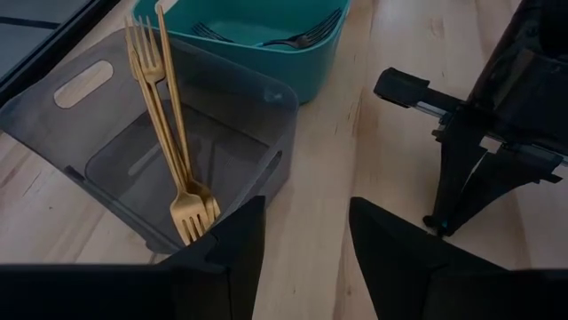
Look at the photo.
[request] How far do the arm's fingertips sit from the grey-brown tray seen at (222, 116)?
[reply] 204 mm
